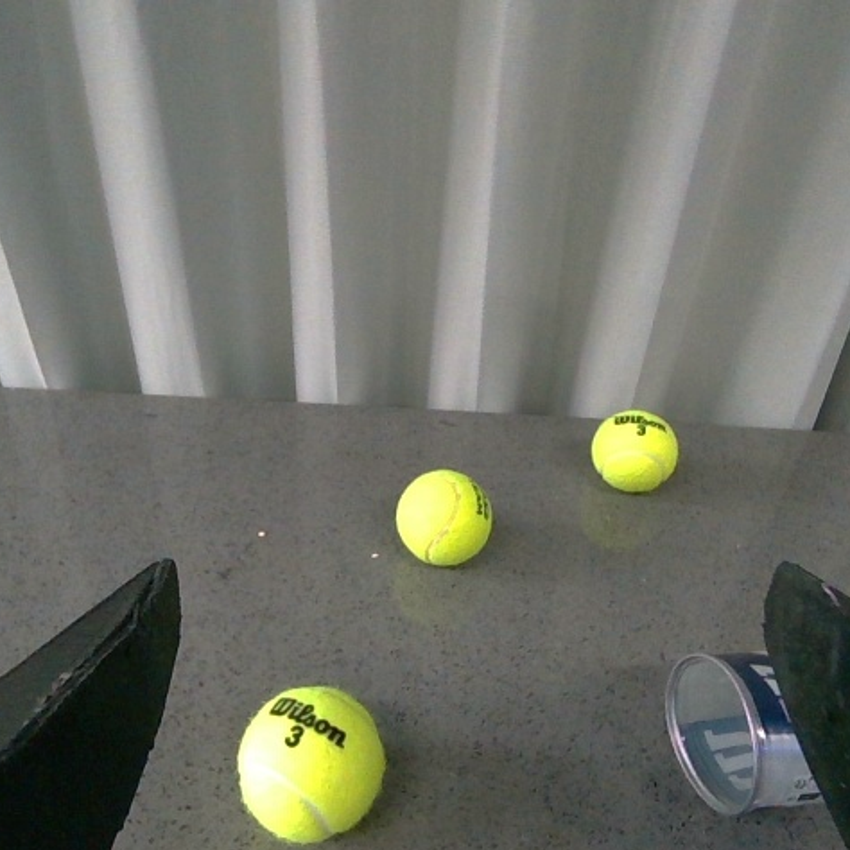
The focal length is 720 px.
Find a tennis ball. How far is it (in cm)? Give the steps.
Position in the image: (312, 757)
Edges: (239, 764), (384, 764)
Apparent size = 384 - 239 = 145 px
Real size ≈ 6.6 cm
Depth = focal length * real size / apparent size = 720 * 6.6 / 145 = 32.8 cm
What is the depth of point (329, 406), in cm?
70.5
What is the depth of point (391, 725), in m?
0.395
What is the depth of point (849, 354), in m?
0.692
